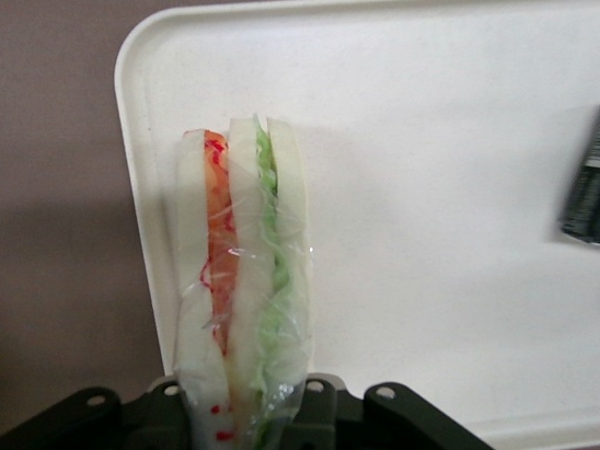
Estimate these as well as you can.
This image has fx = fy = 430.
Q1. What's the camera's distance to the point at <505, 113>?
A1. around 8.8 inches

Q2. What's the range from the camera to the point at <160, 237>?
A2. around 8.9 inches

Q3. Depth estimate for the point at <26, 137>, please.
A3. around 8.4 inches

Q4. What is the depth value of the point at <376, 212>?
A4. around 9.1 inches

